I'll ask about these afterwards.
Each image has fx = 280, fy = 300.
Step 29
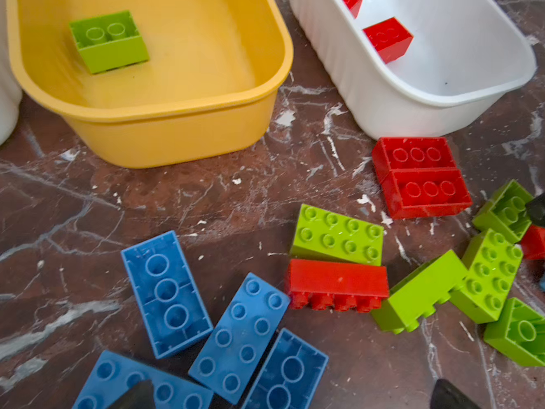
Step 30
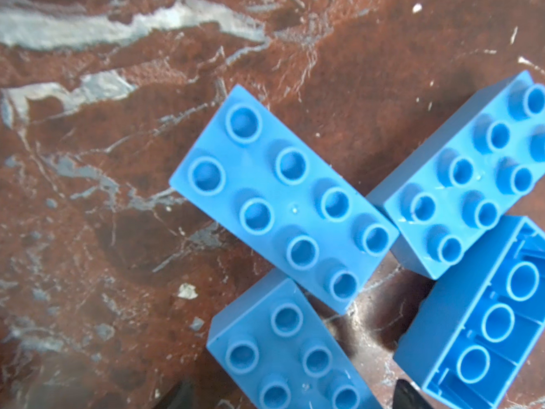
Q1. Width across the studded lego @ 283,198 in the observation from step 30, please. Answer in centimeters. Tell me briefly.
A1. Around 3.1 centimetres across.

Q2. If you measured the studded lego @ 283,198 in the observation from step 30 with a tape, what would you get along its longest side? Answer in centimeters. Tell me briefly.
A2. I'd say 6.2 centimetres.

